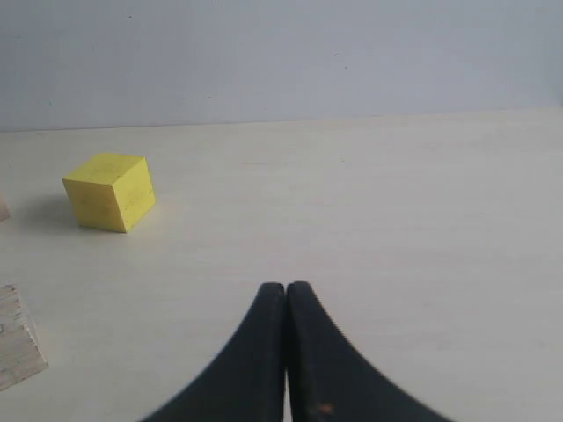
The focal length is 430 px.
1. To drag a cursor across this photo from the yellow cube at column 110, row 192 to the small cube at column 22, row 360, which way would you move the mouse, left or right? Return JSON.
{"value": "left"}
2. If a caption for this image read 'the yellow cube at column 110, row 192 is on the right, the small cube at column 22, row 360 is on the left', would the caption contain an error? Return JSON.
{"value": "no"}
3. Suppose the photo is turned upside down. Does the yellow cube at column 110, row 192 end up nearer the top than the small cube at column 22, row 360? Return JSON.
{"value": "no"}
